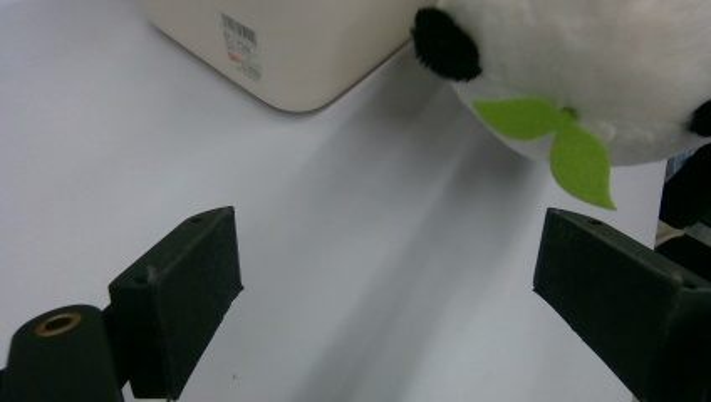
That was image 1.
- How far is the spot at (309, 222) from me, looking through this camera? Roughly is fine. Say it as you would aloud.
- Two hundred ten millimetres.
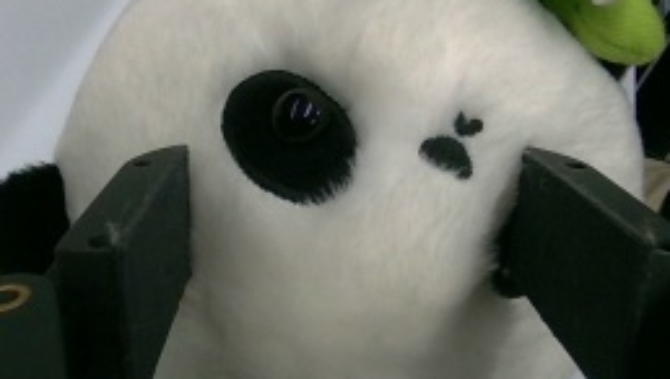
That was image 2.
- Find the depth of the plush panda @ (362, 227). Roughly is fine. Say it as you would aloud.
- Ninety-seven millimetres.
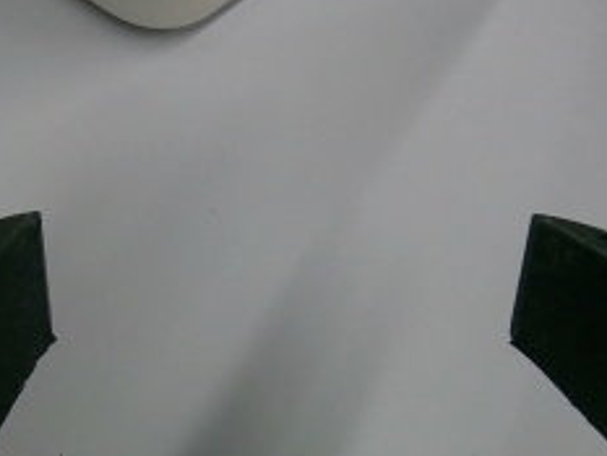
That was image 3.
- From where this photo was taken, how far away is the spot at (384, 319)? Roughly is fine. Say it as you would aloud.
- One hundred ninety-eight millimetres.
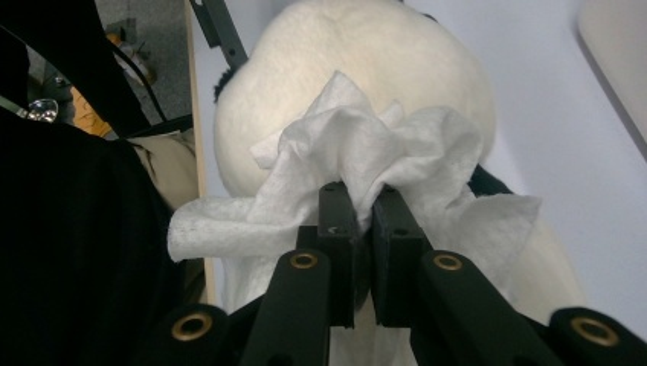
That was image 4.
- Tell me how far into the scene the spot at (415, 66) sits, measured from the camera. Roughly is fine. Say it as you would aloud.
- One hundred fifty-five millimetres.
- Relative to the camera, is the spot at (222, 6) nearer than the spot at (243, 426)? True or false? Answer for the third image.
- False.
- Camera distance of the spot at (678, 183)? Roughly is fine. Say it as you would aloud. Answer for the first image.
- Four hundred eighty-one millimetres.
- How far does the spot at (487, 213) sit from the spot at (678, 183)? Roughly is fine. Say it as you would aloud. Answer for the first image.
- Four hundred twenty-eight millimetres.
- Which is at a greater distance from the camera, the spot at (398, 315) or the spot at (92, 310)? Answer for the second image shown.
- The spot at (398, 315).
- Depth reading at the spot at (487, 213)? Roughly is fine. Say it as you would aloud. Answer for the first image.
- Two hundred thirty-two millimetres.
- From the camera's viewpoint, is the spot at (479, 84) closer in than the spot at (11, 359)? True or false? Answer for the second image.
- False.
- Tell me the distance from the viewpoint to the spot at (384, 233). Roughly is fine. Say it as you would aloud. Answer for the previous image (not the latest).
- Two hundred fourteen millimetres.
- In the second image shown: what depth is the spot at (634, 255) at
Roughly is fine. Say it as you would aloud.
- Sixty-seven millimetres.
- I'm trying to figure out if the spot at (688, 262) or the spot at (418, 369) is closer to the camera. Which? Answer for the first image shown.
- The spot at (418, 369).
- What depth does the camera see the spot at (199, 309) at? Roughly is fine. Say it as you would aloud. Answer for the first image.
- Seventy-eight millimetres.
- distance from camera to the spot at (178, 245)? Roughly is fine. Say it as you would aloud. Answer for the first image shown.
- Seventy-six millimetres.
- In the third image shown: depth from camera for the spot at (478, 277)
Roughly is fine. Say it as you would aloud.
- Two hundred seventeen millimetres.
